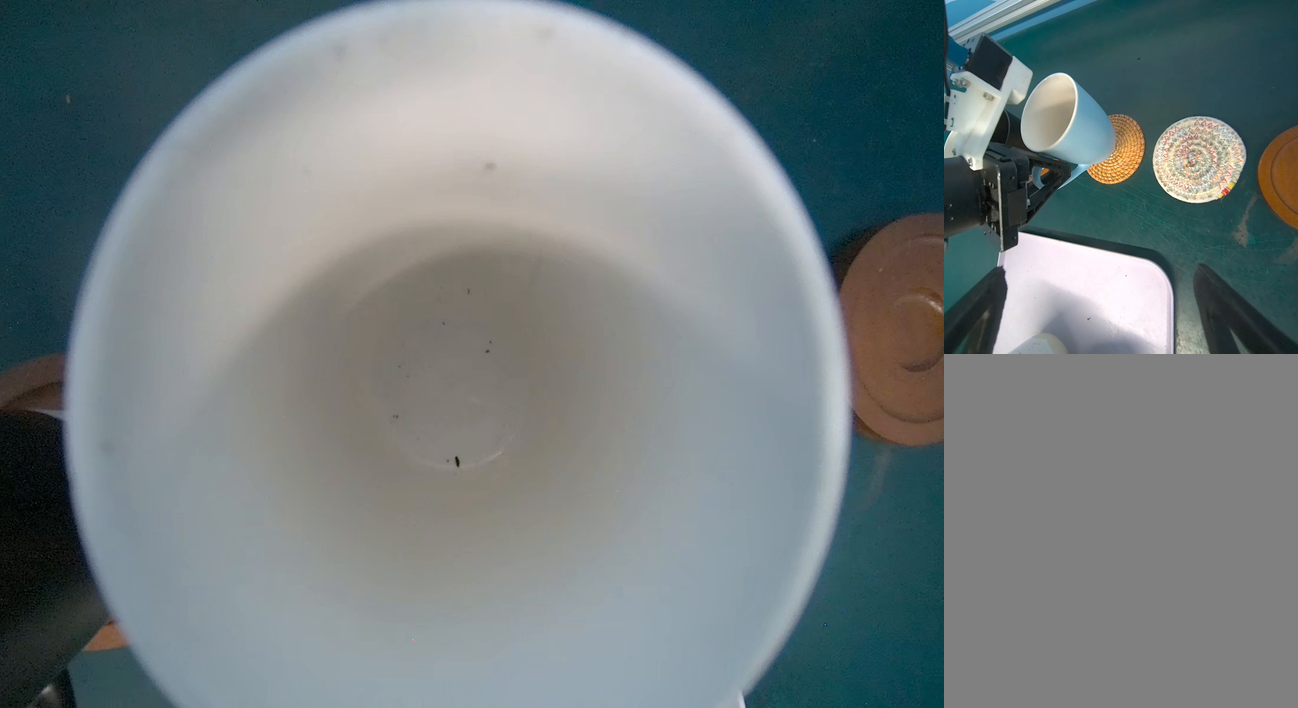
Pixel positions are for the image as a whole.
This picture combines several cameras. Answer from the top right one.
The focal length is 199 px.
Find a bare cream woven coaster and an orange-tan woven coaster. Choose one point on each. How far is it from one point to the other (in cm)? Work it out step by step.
Bare cream woven coaster: pixel (1198, 159), depth ≈ 25.5 cm
Orange-tan woven coaster: pixel (1126, 153), depth ≈ 30.5 cm
Gap in the image plane ≈ 8.4 cm
Depth gap = 30.5 - 25.5 = 5.0 cm
Distance = √(gap in the image plane² + depth gap²) = √(8.4² + 5.0²) = 9.8 cm
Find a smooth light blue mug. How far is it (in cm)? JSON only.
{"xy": [1070, 122], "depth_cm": 18.3}
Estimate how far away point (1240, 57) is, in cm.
26.0
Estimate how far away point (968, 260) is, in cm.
43.3
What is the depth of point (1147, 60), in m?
0.32
